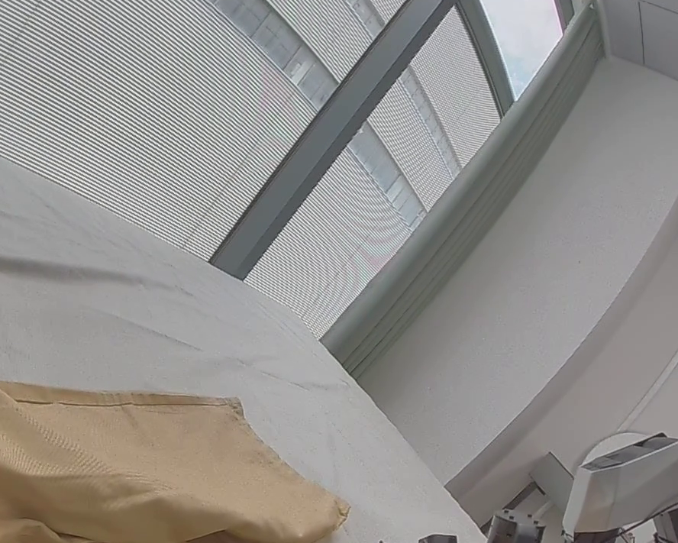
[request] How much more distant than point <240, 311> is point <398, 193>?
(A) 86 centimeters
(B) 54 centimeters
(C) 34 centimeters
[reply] A
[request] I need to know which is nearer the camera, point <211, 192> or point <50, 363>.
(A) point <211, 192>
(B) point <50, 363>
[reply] B
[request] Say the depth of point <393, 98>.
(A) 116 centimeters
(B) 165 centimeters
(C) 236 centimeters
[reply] B
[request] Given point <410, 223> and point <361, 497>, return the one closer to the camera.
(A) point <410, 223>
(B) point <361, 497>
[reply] B
